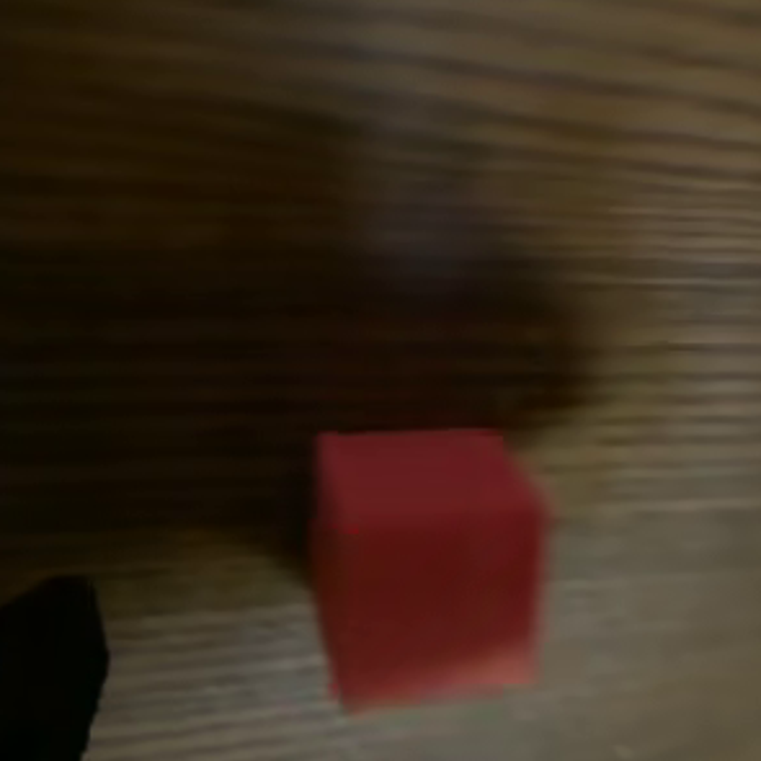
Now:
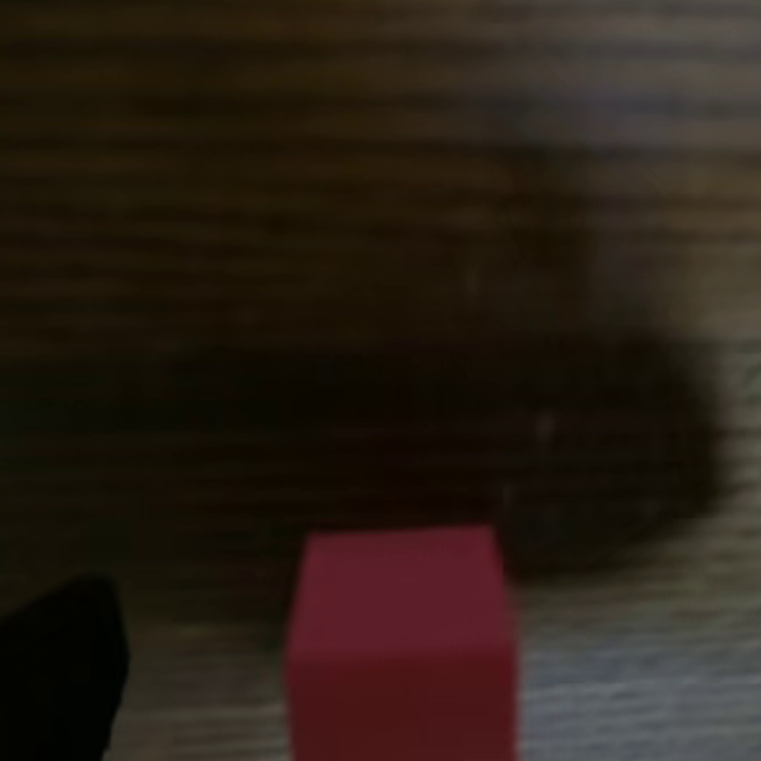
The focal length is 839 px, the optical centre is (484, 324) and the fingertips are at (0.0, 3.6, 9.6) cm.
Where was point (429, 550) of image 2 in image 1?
[436, 446]
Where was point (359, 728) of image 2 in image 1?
[410, 593]
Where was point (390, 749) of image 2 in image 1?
[435, 613]
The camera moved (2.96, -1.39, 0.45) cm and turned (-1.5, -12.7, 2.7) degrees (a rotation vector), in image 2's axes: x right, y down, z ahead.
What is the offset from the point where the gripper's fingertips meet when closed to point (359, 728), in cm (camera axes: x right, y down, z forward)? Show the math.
In image 1: (410, 593)
Lens distortion: small
With the camera's turn undone = (410, 593) rotated by (1.5, 12.7, -2.7) degrees = (609, 569)
Shift in x = 609 - 359 = 250 px
Pixels from centre = 609 - 484 = 125 px
Depth = (focal length · move right - pixels from centre · move ahead) / shift = (839 · 2.96 - 125 · 0.45) / 250 = (2483.44 - 56.25) / 250 = 2427.19 / 250 = 9.7 cm
Right of the camera = (x - centre x) · depth / focal length = (359 - 484) · 9.7 / 839 = -1.4 cm
Down from the camera = (y - centre y) · depth / focal length = (728 - 324) · 9.7 / 839 = 4.7 cm
From the fingertips = (right, down, depth) - fingertips = (-1.4, 4.7, 9.7) - (0.0, 3.6, 9.6) = (-1.4, 1.1, 0.1) cm
Between the fingers? yes
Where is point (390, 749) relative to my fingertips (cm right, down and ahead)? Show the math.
In image 1: (435, 613)
Lens distortion: small
With the camera's turn undone = (435, 613) rotated by (1.5, 12.7, -2.7) degrees = (635, 590)
Shift in x = 635 - 390 = 245 px
Pixels from centre = 635 - 484 = 151 px
Depth = (focal length · move right - pixels from centre · move ahead) / shift = (839 · 2.96 - 151 · 0.45) / 245 = (2483.44 - 67.95) / 245 = 2415.49 / 245 = 9.9 cm
Right of the camera = (x - centre x) · depth / focal length = (390 - 484) · 9.9 / 839 = -1.1 cm
Down from the camera = (y - centre y) · depth / focal length = (749 - 324) · 9.9 / 839 = 5.0 cm
From the fingertips = (right, down, depth) - fingertips = (-1.1, 5.0, 9.9) - (0.0, 3.6, 9.6) = (-1.1, 1.4, 0.3) cm
Between the fingers? maybe
